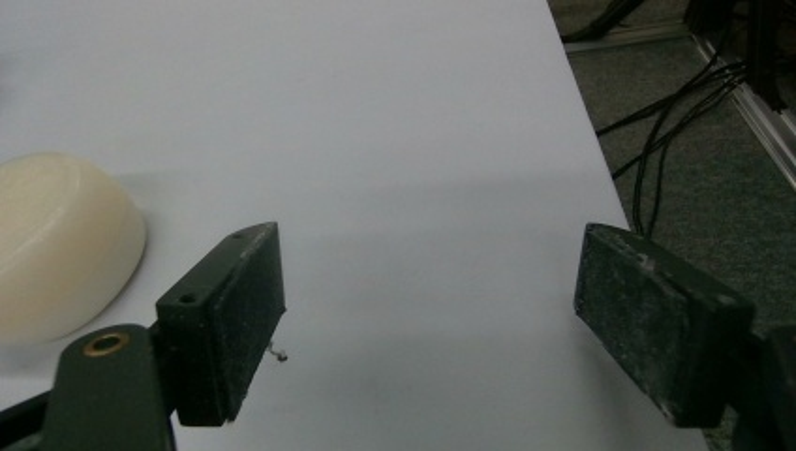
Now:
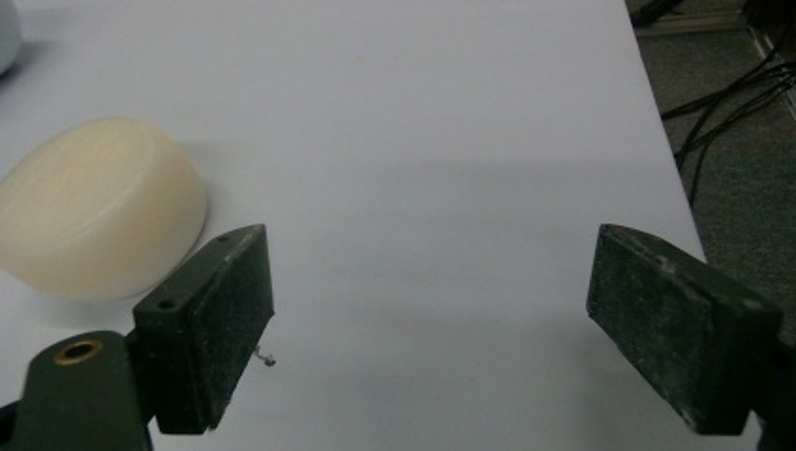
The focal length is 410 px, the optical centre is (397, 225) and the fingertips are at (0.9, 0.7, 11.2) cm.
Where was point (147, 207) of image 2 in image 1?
[73, 240]
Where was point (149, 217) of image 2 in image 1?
[75, 250]
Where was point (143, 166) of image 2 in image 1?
[68, 198]
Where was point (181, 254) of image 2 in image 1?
[114, 290]
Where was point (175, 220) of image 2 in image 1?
[107, 252]
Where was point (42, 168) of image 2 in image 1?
out of view
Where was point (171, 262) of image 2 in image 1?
[104, 298]
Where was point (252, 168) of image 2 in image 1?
[194, 195]
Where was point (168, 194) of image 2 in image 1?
[96, 226]
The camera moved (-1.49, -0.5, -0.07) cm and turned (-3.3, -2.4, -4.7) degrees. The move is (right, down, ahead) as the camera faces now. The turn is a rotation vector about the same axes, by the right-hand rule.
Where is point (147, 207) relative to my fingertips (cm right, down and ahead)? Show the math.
In image 1: (73, 240)
Lens distortion: small
Corrected for the turn = (73, 240) rotated by (3.3, 2.4, 4.7) degrees = (100, 191)
Shift in x = 100 - 147 = -47 px
Pixels from centre = 100 - 397 = -297 px
Depth = (focal length * move right - pixels from centre * move ahead) / shift = (410 * (-1.49) - (-297) * (-0.07)) / (-47) = (-610.9 - 20.79) / (-47) = -631.69 / (-47) = 13.4 cm
Right of the camera = (x - centre x) * depth / focal length = (147 - 397) * 13.4 / 410 = -8.2 cm
Down from the camera = (y - centre y) * depth / focal length = (207 - 225) * 13.4 / 410 = -0.6 cm
From the fingertips = (right, down, depth) - fingertips = (-8.2, -0.6, 13.4) - (0.9, 0.7, 11.2) = (-9.1, -1.3, 2.2) cm
Would closing now pinch that exact spot? no
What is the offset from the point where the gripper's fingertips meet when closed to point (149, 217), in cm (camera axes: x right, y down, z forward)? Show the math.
In image 1: (75, 250)
Lens distortion: small
Corrected for the turn = (75, 250) rotated by (3.3, 2.4, 4.7) degrees = (102, 201)
Shift in x = 102 - 149 = -47 px
Pixels from centre = 102 - 397 = -295 px
Depth = (focal length * move right - pixels from centre * move ahead) / shift = (410 * (-1.49) - (-295) * (-0.07)) / (-47) = (-610.9 - 20.65) / (-47) = -631.55 / (-47) = 13.4 cm
Right of the camera = (x - centre x) * depth / focal length = (149 - 397) * 13.4 / 410 = -8.1 cm
Down from the camera = (y - centre y) * depth / focal length = (217 - 225) * 13.4 / 410 = -0.3 cm
From the fingertips = (right, down, depth) - fingertips = (-8.1, -0.3, 13.4) - (0.9, 0.7, 11.2) = (-9.0, -1.0, 2.2) cm
Would closing now pinch that exact spot? no
